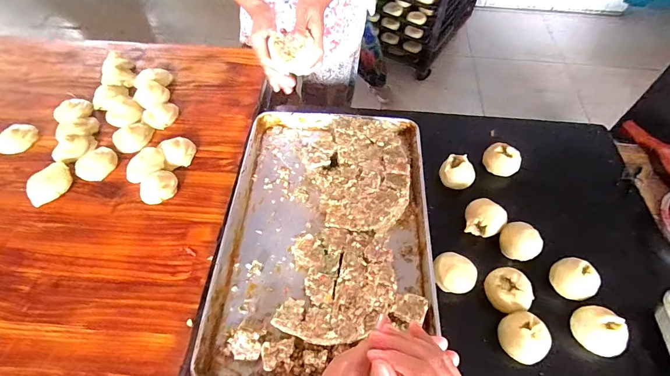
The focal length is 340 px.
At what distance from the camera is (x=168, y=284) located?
60.8 centimetres

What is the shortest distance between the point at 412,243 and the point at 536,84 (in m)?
1.99

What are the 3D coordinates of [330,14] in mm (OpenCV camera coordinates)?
(-13, -439, 847)

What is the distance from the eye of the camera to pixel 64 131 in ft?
2.62

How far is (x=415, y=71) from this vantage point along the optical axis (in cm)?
203.0

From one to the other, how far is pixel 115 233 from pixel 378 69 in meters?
1.49

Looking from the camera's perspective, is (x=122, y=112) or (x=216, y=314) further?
(x=122, y=112)

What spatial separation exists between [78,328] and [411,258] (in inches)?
23.99

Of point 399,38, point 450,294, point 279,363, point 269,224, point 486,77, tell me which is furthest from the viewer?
point 486,77

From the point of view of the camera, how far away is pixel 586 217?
76.7 centimetres

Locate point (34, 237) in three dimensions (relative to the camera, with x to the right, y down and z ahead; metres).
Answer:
(-0.589, 0.097, 0.658)

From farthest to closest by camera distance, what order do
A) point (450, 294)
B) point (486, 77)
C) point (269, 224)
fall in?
point (486, 77)
point (269, 224)
point (450, 294)

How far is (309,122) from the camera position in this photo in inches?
33.93

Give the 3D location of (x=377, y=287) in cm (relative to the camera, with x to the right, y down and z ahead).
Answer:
(7.5, 17.6, 59.4)

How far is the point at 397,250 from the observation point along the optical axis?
693 mm

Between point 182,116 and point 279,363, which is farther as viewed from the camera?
point 182,116

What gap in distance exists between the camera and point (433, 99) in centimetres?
206.8

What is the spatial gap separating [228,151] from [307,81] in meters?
0.46

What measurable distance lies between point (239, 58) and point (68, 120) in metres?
0.46

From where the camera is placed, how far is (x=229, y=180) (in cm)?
74.3

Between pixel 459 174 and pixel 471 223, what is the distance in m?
0.12

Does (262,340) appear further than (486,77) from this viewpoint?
No

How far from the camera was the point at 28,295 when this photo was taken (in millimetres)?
600
